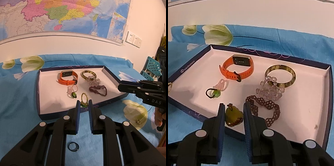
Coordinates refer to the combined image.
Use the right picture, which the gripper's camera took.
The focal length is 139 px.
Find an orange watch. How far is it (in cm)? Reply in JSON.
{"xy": [238, 67], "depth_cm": 30.7}
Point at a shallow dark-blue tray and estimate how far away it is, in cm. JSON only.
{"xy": [328, 104], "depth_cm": 17.2}
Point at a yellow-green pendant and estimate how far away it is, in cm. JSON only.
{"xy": [233, 115], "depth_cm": 11.7}
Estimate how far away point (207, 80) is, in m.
0.291
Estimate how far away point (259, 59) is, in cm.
30.3
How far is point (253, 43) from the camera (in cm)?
38.2
